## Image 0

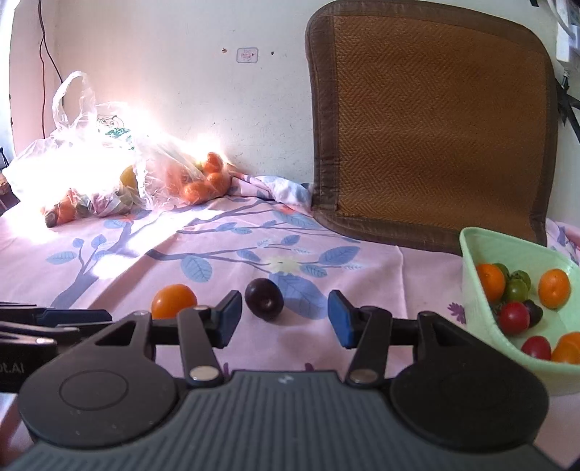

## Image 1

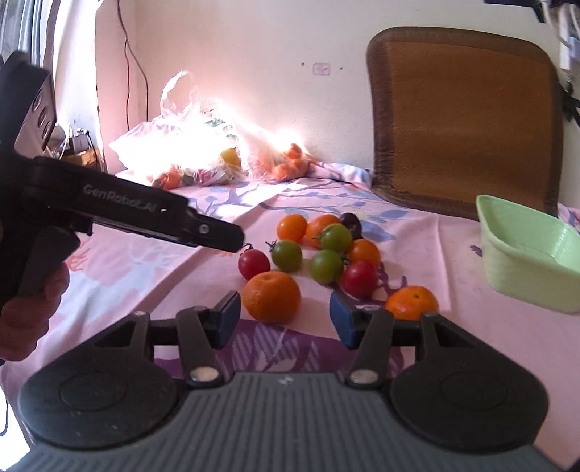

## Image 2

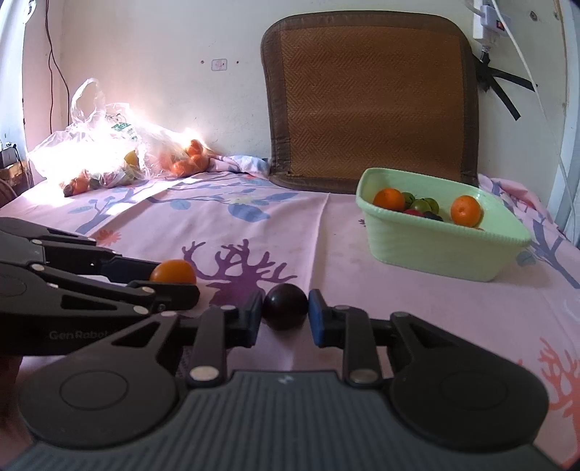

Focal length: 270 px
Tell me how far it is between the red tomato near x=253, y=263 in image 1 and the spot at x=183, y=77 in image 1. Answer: Approximately 38.4 centimeters.
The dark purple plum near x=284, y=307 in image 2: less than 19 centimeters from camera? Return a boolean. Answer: True
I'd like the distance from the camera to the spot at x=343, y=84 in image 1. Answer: Roughly 44.0 centimeters from the viewpoint.
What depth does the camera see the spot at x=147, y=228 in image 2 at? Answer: 27.2 centimeters or so.
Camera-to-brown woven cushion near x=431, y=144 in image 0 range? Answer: Around 30.2 centimeters.
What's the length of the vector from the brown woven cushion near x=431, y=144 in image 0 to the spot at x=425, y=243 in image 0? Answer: Somewhere around 13.1 centimeters.
